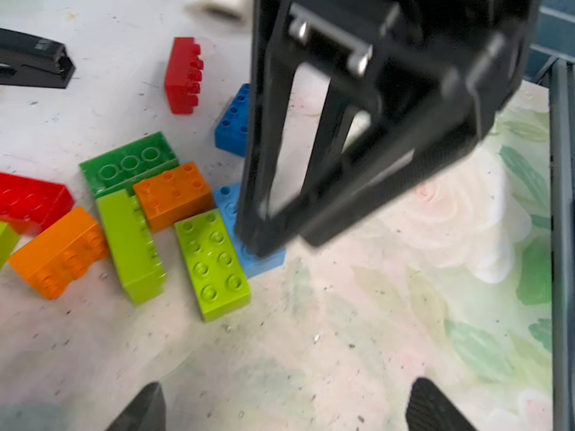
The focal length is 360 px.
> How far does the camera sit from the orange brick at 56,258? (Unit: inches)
Approx. 8.4 in.
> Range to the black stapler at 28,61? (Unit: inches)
Approx. 12.1 in.
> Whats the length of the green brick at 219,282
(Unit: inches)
Approx. 2.5 in.
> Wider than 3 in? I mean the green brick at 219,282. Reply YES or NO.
NO.
